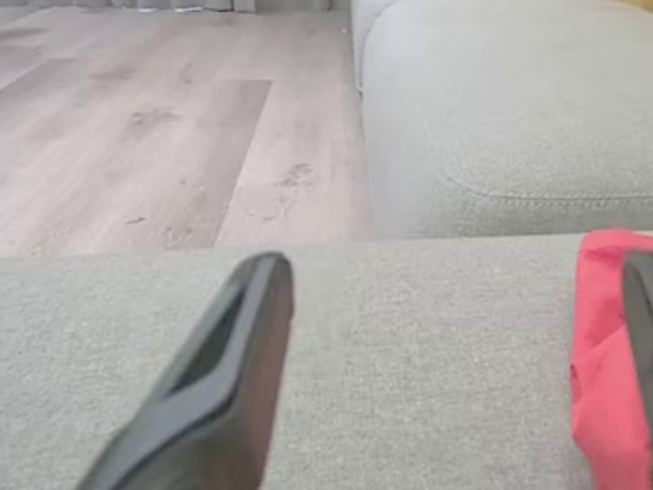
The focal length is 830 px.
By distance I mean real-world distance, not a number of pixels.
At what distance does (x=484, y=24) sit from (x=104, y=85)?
4.712 ft

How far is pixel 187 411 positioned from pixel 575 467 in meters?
0.226

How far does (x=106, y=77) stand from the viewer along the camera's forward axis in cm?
248.0

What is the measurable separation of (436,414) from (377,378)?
0.033 metres

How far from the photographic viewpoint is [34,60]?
2.695m

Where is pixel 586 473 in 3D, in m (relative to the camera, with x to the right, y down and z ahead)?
(0.088, 0.078, 0.274)

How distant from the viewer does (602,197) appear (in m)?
0.646

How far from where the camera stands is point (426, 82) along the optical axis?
3.174 ft

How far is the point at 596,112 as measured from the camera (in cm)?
75.6

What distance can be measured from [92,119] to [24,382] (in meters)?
1.790

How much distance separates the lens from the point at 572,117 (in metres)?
0.750

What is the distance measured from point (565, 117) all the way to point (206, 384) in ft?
2.357

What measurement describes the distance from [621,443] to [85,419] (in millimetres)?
195

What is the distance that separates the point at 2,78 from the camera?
2.442 meters

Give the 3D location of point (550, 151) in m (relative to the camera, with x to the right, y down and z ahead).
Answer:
(0.193, -0.081, 0.693)

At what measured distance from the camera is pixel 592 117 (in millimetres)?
748

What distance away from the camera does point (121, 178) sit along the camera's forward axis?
1.692m

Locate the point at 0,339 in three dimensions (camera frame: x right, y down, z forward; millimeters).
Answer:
(-139, 41, 384)
